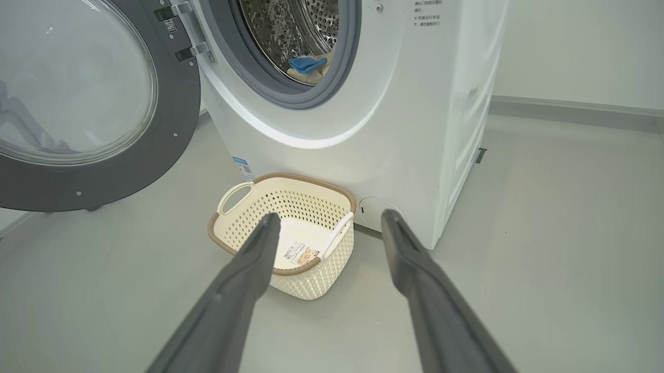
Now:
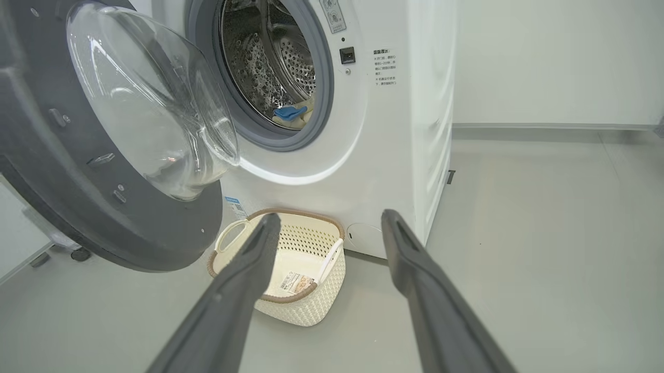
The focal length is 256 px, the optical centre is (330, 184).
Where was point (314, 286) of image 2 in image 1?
[318, 260]
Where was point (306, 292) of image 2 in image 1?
[309, 265]
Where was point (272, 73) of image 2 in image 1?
[292, 22]
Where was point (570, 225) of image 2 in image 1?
[611, 222]
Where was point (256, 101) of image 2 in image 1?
[271, 52]
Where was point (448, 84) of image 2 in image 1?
[496, 43]
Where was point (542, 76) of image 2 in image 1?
[603, 49]
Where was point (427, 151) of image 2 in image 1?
[463, 120]
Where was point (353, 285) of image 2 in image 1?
[360, 261]
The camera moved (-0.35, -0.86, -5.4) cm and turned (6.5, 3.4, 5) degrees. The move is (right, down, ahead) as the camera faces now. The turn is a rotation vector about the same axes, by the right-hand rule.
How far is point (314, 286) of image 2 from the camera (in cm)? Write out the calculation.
Match in image 1: (318, 260)
Lens distortion: small
With the camera's turn undone = (318, 260) rotated by (-6.5, -3.4, -5) degrees = (310, 295)
Parallax in y = 295 - 286 = 9 px, too small to triangulate
Estimated depth: about 42.8 cm
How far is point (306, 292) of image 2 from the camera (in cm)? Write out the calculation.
Match in image 1: (309, 265)
Lens distortion: small
With the camera's turn undone = (309, 265) rotated by (-6.5, -3.4, -5) degrees = (301, 301)
Parallax in y = 301 - 292 = 9 px, too small to triangulate
Estimated depth: about 41.9 cm
